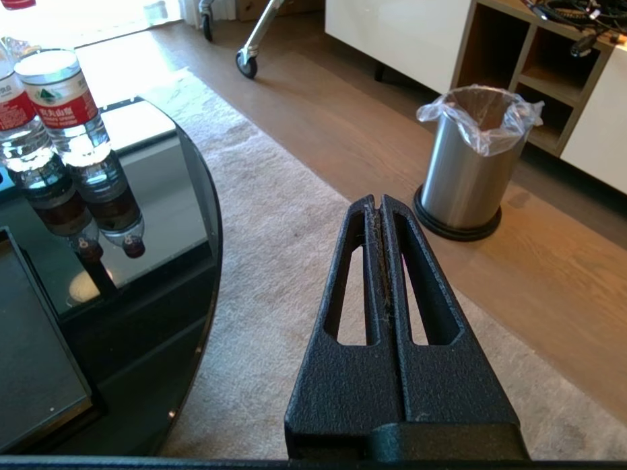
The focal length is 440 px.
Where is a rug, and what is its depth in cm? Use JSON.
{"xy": [283, 208], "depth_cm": 114.7}
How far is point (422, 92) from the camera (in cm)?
156.4
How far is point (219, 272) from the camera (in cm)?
46.0
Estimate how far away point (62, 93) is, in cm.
48.7
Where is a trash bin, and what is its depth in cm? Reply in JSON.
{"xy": [466, 198], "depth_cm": 103.4}
